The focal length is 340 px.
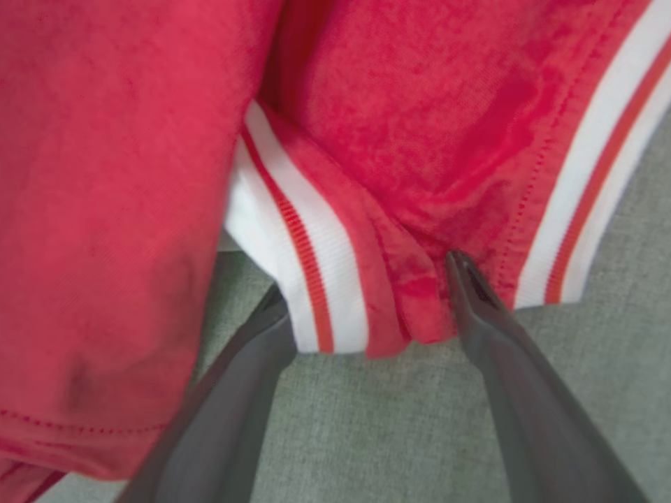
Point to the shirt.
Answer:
[61, 140]

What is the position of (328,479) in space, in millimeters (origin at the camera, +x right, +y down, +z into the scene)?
(-2, 64, 96)

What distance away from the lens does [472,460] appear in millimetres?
88

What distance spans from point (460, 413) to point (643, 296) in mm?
54

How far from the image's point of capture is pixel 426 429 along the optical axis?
0.09m

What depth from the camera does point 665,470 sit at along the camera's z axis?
8.2 cm

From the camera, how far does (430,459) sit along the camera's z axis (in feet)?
0.29

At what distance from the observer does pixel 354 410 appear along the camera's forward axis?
9.1cm

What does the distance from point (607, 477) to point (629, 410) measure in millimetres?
50

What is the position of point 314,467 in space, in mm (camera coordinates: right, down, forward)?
(-6, 60, 96)

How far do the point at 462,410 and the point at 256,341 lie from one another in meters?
0.06

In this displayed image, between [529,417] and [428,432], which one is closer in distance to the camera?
[529,417]

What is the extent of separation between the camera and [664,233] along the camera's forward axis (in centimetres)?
7.1

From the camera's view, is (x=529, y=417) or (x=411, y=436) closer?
(x=529, y=417)

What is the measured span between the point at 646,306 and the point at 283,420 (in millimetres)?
97

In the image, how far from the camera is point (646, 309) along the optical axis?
75mm

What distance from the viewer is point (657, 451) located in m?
0.08
